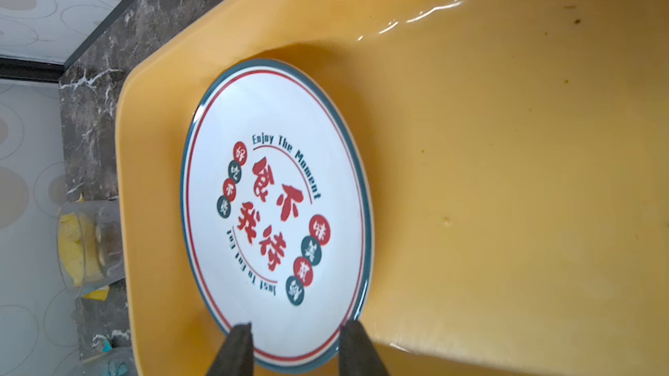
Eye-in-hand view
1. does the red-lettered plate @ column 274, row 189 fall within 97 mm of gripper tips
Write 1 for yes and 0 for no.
0
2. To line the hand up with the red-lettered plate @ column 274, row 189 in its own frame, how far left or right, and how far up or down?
14 mm to the left, then 54 mm down
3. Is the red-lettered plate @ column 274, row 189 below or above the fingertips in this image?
above
